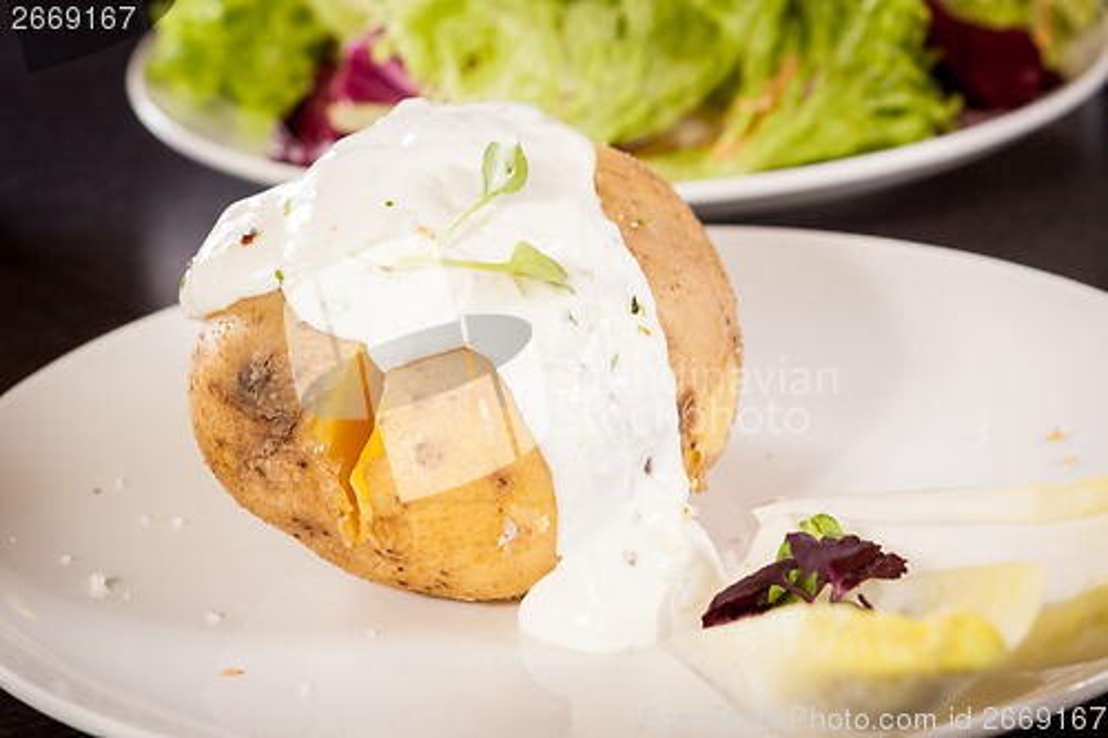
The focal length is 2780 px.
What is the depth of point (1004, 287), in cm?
54.4
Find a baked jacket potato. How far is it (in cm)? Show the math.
Location: (442, 400)
Endpoints: (229, 488), (734, 320)
Apparent span = √((734 − 229)² + (488 − 320)²) = 532 px
Actual span ≈ 8.7 cm
Distance from the camera = focal length × actual span / apparent span = 2780 × 8.7 / 532 = 45.5 cm
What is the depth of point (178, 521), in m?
0.494
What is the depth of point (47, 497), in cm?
49.9
